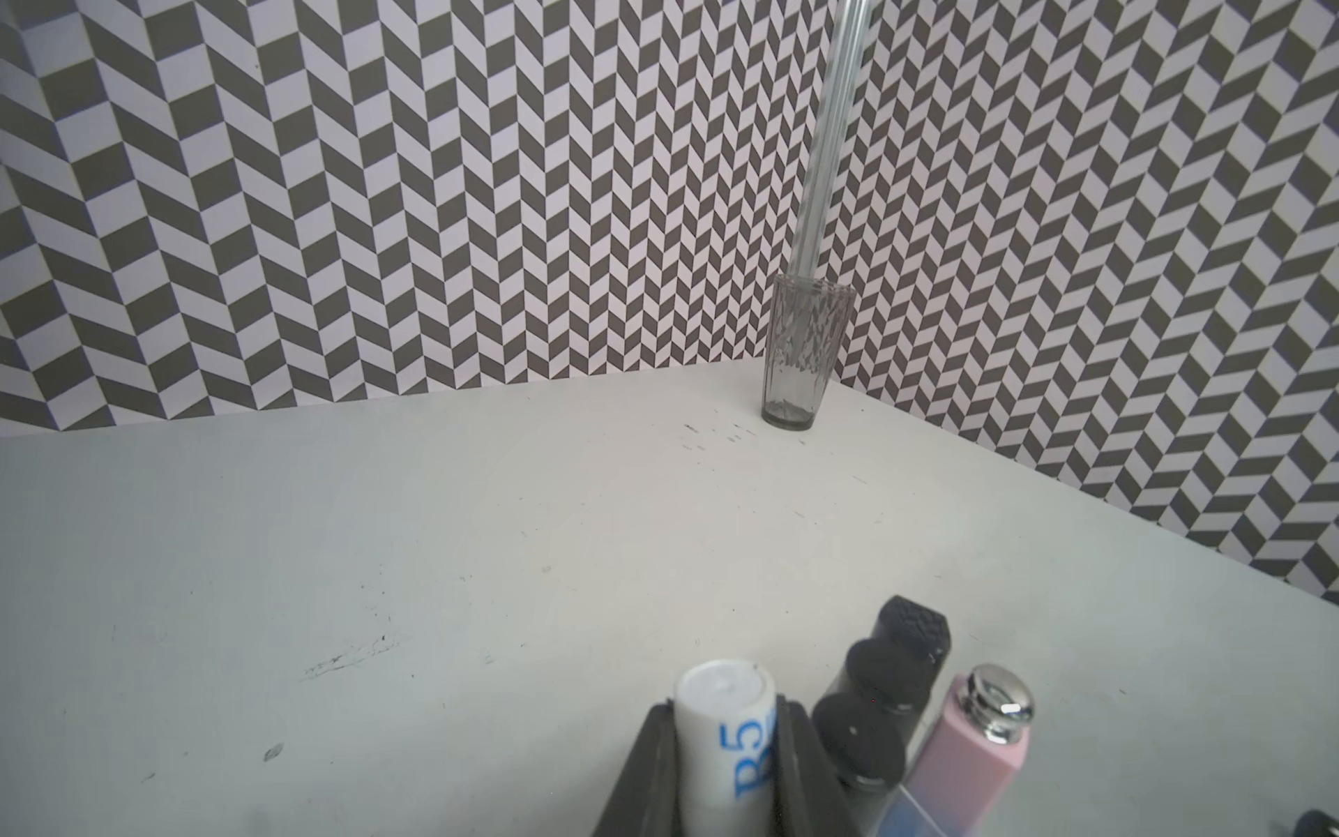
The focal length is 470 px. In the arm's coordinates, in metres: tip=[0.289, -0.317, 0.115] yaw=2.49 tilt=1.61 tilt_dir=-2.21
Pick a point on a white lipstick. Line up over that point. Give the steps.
White lipstick: at (724, 733)
Spot straight below the gripper: (711, 714)
Error right in the image ≈ 0.001 m
Error up in the image ≈ -0.011 m
Image right, in the arm's axes = (cos(yaw), sin(yaw)) = (cos(2.49), sin(2.49)) = (-0.795, 0.606)
Image up, in the arm's axes = (-sin(yaw), cos(yaw)) = (-0.606, -0.795)
Move = error right × image right + error up × image up = 0.001 × (-0.795, 0.606) + (-0.011) × (-0.606, -0.795) = (0.006, 0.009) m
Goal = tip + move = (0.289, -0.317) + (0.006, 0.009) = (0.295, -0.308) m
Distance to move = √(0.006² + 0.009²) = 0.011 m
Lined up before the move (within 0.02 m)? 0.011 < 0.02, so yes
